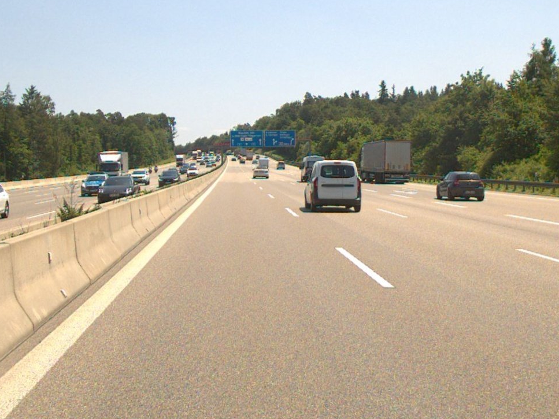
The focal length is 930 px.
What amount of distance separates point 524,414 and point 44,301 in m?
5.22

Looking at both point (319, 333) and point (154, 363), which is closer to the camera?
point (154, 363)

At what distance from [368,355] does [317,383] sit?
110 centimetres

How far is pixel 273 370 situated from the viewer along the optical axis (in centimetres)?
718

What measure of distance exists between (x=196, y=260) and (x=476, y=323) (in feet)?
22.4

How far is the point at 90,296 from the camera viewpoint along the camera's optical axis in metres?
11.0

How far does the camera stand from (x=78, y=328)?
29.1 ft

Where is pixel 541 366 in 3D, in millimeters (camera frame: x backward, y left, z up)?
(-7536, -2079, -1182)

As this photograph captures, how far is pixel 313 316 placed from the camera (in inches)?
384

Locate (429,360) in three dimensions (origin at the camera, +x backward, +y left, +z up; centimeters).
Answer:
(-773, -122, -117)

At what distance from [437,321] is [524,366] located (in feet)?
7.20

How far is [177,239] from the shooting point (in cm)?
1954

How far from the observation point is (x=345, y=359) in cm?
760

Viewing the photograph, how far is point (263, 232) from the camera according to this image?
22.5m

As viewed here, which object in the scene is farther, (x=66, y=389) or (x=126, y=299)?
(x=126, y=299)

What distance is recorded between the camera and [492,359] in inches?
305

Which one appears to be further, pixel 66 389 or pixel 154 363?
pixel 154 363

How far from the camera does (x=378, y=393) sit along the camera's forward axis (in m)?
6.55

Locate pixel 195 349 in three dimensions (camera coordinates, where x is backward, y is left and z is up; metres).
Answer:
(-8.03, 0.72, -1.14)

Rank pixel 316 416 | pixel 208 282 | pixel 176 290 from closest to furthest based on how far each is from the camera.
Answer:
1. pixel 316 416
2. pixel 176 290
3. pixel 208 282

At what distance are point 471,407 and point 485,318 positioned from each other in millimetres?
3829

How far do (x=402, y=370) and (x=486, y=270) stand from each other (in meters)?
7.38

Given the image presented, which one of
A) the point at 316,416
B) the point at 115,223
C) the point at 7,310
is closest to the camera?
the point at 316,416
